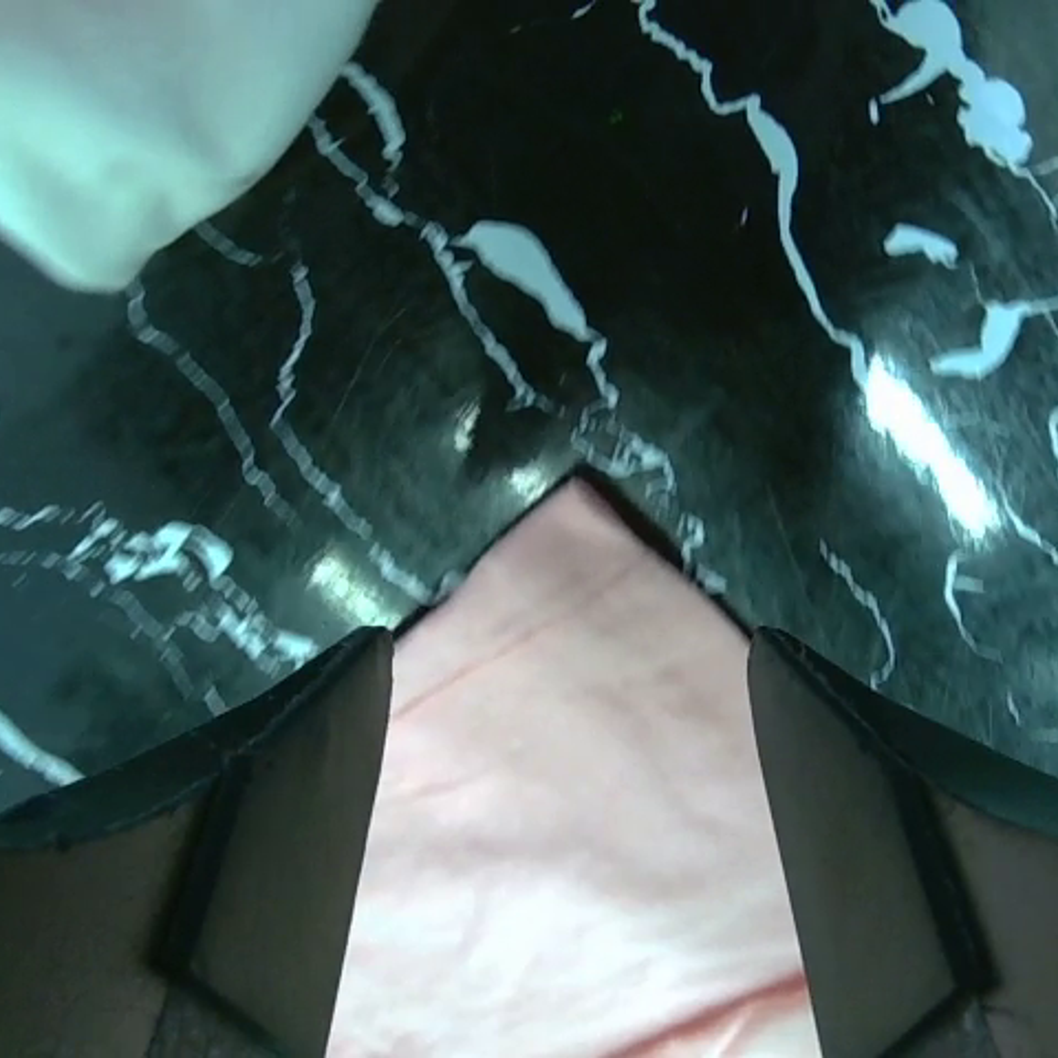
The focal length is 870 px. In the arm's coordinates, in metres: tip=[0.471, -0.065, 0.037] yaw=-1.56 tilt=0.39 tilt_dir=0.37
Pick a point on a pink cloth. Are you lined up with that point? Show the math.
Pink cloth: pixel (571, 893)
Where the gripper would land: (591, 559)
Gap right in the image ≈ -0.005 m
Gap up in the image ≈ -0.104 m
Image right, in the arm's axes = (cos(yaw), sin(yaw)) = (cos(-1.56), sin(-1.56)) = (0.011, -1.000)
Image up, in the arm's axes = (-sin(yaw), cos(yaw)) = (1.000, 0.011)
Move = gap right × image right + gap up × image up = -0.005 × (0.011, -1.000) + (-0.104) × (1.000, 0.011) = (-0.104, 0.004) m
Goal = tip + move = (0.471, -0.065) + (-0.104, 0.004) = (0.367, -0.061) m
Distance to move = √((-0.104)² + 0.004²) = 0.104 m
Lined up (within 0.02 m)? 0.104 ≥ 0.02, so no
